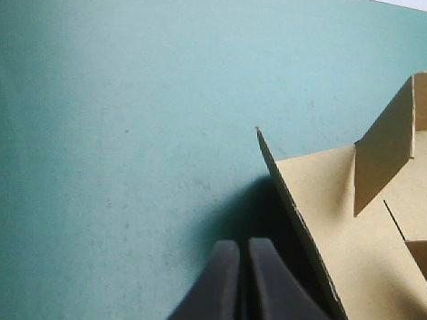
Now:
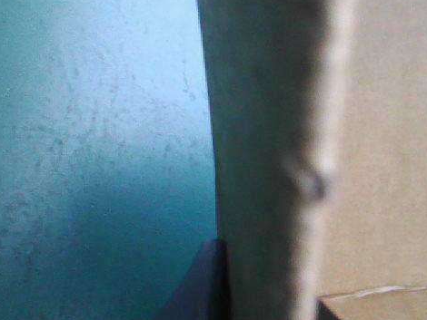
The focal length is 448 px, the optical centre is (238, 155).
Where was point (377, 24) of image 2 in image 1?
out of view
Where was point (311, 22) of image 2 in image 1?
out of view
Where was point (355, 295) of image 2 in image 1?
out of view
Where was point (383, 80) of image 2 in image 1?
out of view
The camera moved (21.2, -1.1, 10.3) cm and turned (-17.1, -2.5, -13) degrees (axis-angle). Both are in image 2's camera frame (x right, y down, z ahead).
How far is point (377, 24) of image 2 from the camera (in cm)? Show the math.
In image 1: out of view, so can't triangulate
Estimated depth ≈ 16.2 cm
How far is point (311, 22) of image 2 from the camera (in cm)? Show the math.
In image 1: out of view, so can't triangulate
Estimated depth ≈ 15.8 cm
